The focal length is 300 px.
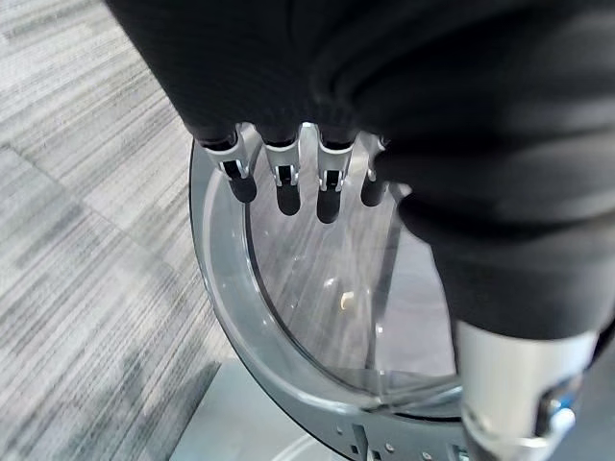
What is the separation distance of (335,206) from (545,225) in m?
0.125

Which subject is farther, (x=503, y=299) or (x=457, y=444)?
(x=457, y=444)

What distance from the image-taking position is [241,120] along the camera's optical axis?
0.082m

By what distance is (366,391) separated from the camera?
28.3cm

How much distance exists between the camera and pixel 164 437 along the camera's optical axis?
18.58 inches

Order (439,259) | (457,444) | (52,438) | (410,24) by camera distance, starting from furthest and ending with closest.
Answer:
(52,438) > (457,444) > (439,259) > (410,24)

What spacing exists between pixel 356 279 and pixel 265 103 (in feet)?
0.692

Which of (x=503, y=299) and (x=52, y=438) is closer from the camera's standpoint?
(x=503, y=299)

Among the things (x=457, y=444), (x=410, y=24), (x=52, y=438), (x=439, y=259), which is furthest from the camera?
(x=52, y=438)

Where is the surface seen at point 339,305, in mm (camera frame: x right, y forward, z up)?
(25, 281, -54)

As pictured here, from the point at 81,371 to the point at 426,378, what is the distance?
441 mm

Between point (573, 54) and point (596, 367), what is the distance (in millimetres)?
223

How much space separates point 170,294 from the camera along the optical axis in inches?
20.39

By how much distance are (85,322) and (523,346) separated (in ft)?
1.690

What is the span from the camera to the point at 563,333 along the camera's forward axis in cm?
6.1

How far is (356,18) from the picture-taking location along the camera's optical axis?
0.163 feet

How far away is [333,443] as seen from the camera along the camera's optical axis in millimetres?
325

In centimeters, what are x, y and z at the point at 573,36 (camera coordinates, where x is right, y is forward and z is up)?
(3.4, 3.9, 2.7)

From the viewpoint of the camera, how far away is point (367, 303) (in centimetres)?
26.6

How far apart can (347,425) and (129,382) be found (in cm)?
33.7

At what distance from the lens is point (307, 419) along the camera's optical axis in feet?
1.115

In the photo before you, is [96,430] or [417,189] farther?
[96,430]

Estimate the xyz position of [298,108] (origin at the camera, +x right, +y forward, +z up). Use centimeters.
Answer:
(-0.4, 7.3, 3.4)
